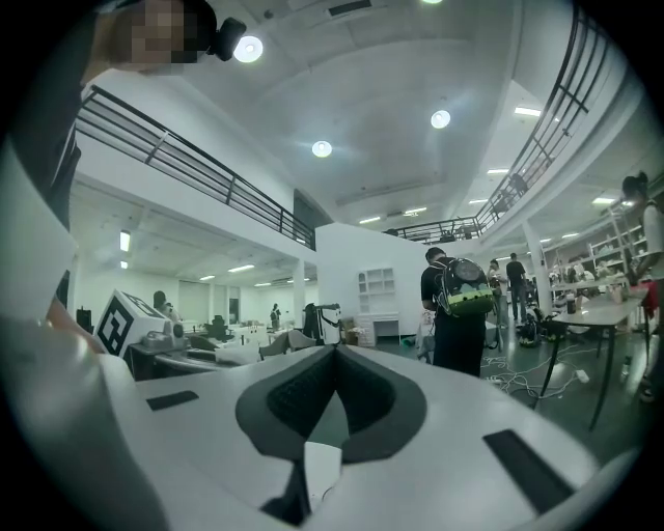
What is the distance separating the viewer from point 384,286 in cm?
485.4

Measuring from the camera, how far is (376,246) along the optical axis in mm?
5333

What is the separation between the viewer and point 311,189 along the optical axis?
6.984 meters

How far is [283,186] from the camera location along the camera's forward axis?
5592 millimetres

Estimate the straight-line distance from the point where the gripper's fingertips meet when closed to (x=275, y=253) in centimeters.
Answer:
480.5

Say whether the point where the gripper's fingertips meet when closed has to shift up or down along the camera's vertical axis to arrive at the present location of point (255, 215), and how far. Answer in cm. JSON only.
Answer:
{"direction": "up", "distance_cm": 153.2}

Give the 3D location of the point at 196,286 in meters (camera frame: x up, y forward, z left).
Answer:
(-1.113, 6.819, 7.359)

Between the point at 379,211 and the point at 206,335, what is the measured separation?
38.947ft

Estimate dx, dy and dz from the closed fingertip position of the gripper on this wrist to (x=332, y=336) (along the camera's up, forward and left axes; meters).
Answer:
(-1.916, 4.034, 0.007)

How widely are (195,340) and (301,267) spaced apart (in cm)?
397.3

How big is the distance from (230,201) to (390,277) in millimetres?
5082

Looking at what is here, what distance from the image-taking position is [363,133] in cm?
479.3

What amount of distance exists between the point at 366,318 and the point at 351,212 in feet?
24.015

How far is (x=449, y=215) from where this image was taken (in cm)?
905.0

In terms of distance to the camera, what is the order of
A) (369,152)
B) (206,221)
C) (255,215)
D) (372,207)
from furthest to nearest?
(372,207) → (369,152) → (255,215) → (206,221)

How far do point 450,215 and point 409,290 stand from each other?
8261 millimetres

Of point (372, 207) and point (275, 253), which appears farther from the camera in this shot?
point (372, 207)

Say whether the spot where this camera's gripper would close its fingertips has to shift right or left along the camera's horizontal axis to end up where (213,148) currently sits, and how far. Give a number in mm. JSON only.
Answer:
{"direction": "left", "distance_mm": 3080}

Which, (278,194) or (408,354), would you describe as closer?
(408,354)

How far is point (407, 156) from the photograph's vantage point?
5.823 meters

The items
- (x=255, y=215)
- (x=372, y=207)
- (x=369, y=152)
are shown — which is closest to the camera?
(x=255, y=215)

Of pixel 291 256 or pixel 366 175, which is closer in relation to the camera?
pixel 291 256

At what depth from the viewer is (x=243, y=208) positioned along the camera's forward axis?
3717 mm

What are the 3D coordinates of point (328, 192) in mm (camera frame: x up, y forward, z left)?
(3887, 7755, 244)

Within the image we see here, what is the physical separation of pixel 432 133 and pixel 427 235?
4.774 meters

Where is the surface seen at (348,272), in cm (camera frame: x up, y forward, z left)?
(-21.7, 548.6, -53.3)

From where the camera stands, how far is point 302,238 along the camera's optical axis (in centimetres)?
646.9
